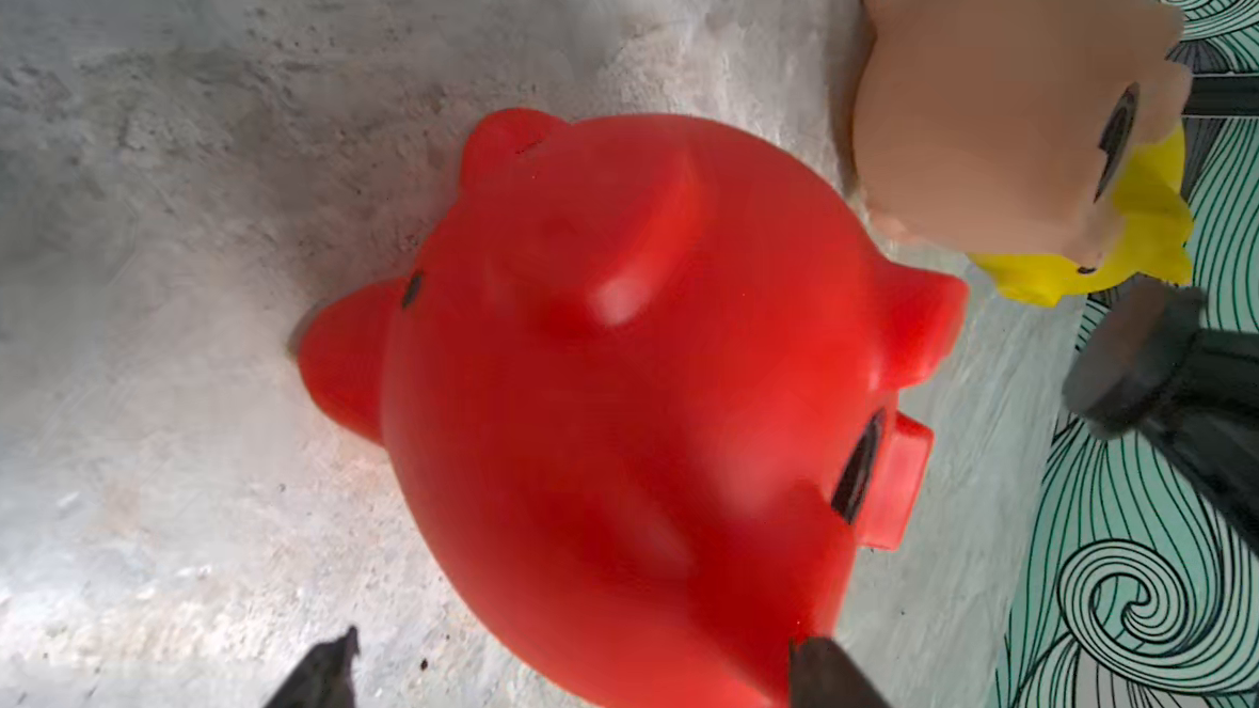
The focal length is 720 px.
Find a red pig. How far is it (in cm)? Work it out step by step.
Location: (643, 347)
Edge pixels: (507, 645), (740, 132)
Span in the image = sqrt((740 - 507)^2 + (645 - 132)^2) = 563 px
True span: about 8.9 cm
Distance from the camera = focal length * true span / span in the image = 720 * 8.9 / 563 = 11.4 cm
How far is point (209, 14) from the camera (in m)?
0.138
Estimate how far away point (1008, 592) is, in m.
0.677
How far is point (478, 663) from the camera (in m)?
0.214
